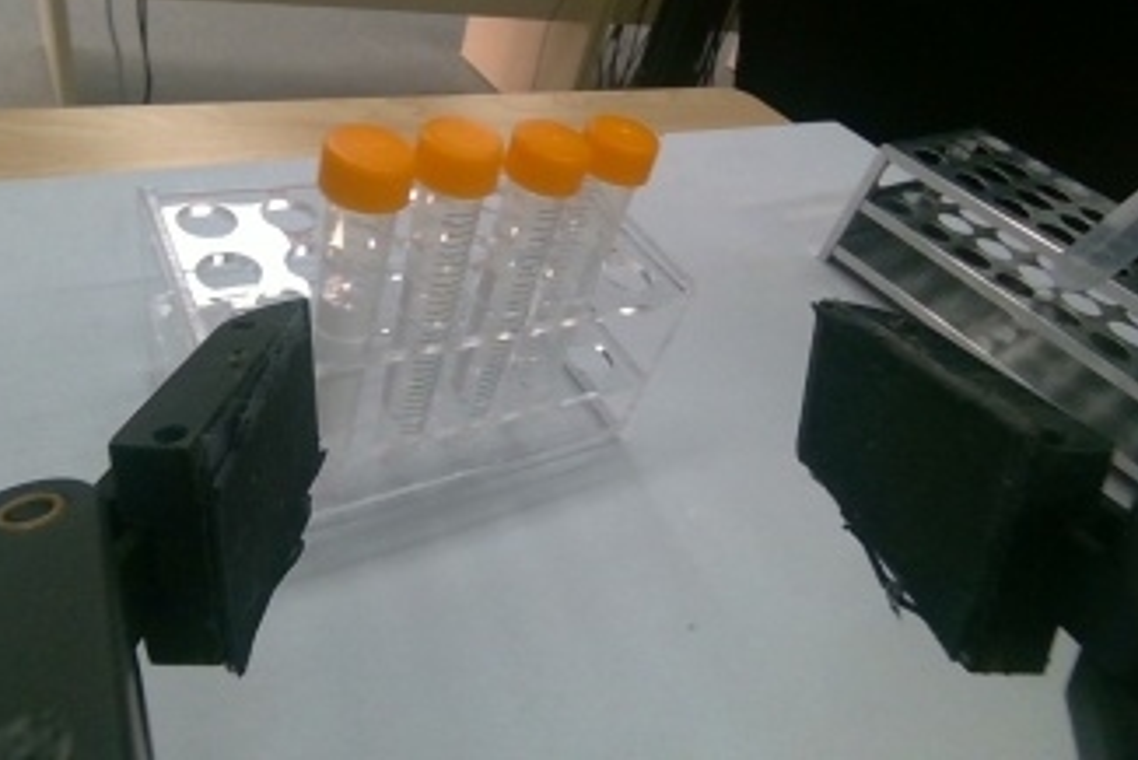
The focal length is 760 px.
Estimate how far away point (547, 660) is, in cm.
21.5
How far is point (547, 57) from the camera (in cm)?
200.5
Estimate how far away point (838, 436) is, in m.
0.096
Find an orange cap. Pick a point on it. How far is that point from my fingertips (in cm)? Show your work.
Where the fingertips would meet: pixel (551, 383), depth ~ 11.2 cm
Orange cap: pixel (365, 169), depth ~ 16.0 cm
Ahead = object depth - fingertip depth = 16.0 - 11.2 = 4.8 cm
Right of the fingertips ~ -3.4 cm
Down from the fingertips ~ -4.2 cm
Total distance = sqrt(ahead**2 + right**2 + down**2) = sqrt(4.8**2 + (-3.4)**2 + (-4.2)**2) = 7.2 cm
